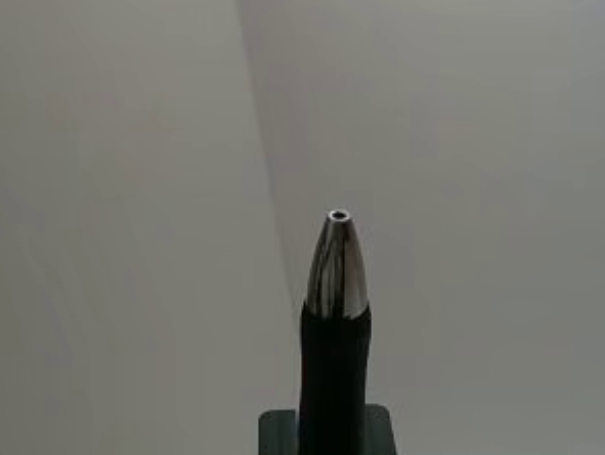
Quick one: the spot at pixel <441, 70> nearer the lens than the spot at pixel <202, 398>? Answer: yes
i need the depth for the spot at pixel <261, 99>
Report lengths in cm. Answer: 91.3
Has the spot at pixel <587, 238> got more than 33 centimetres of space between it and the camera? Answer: yes
